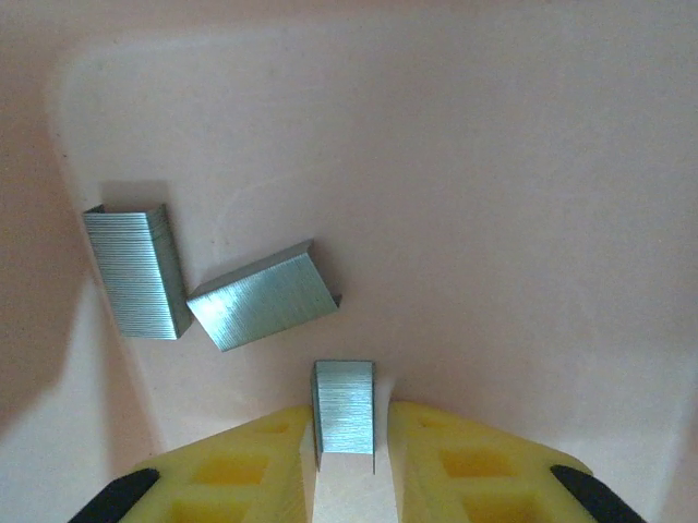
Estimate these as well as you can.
Input: What's the z-distance of the spot at pixel (25, 354) from the camera? Answer in cm. Leave out the unit.
Output: 9.6
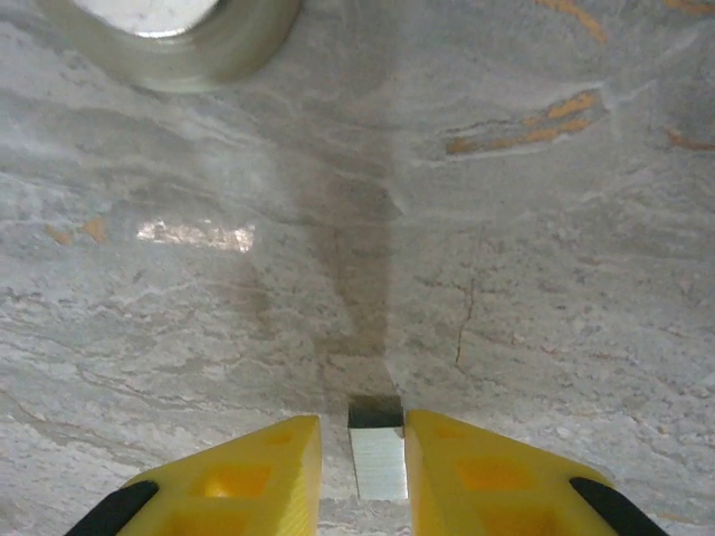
Input: What's the z-distance of the spot at pixel (648, 26) from the camera? Answer in cm. Leave out the unit.
Output: 6.0
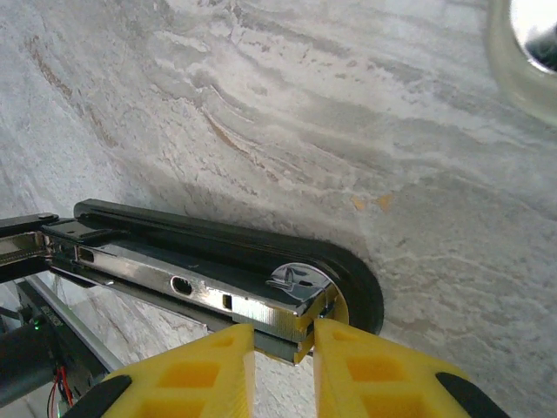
Input: What's the z-distance of the spot at pixel (184, 266) from the camera? Answer in cm. Leave out the unit.
Output: 11.6
